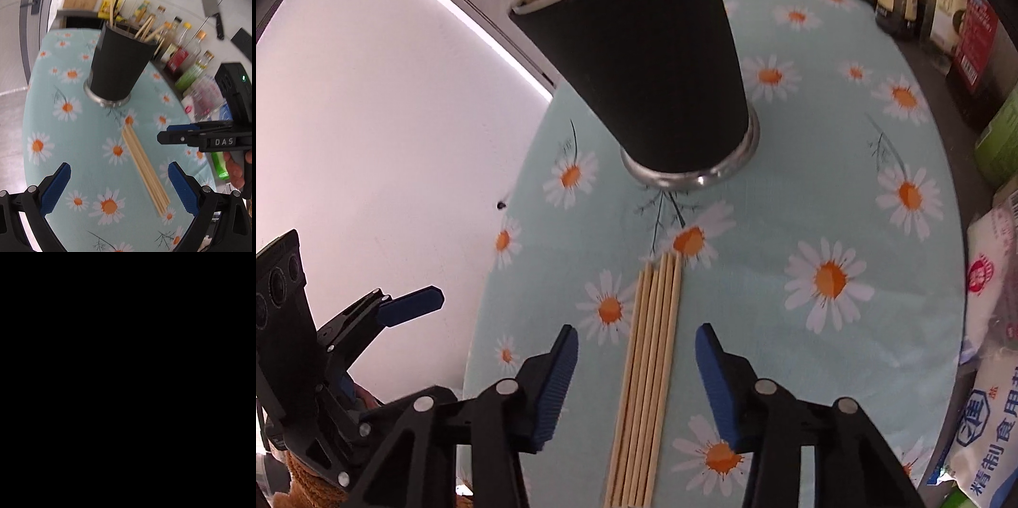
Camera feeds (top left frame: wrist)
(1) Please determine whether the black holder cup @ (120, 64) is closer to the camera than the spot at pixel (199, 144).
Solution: No
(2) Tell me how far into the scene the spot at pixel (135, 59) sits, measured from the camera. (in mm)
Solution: 178 mm
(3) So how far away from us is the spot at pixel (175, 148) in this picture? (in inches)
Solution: 11.3 in
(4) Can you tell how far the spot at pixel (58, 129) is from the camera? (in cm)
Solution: 20.1 cm
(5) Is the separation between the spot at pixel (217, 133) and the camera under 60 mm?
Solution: No
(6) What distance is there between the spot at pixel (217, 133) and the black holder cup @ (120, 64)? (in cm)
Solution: 17.1 cm
